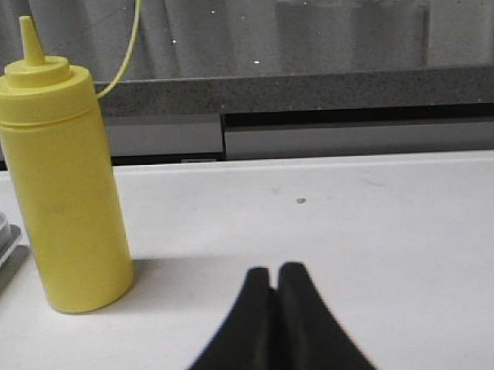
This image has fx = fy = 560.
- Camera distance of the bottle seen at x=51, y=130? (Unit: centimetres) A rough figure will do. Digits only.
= 34
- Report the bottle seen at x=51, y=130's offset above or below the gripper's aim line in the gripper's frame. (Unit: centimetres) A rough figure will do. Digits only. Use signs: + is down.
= 3
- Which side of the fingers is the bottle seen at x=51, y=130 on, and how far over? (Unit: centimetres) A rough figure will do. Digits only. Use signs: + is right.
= -14
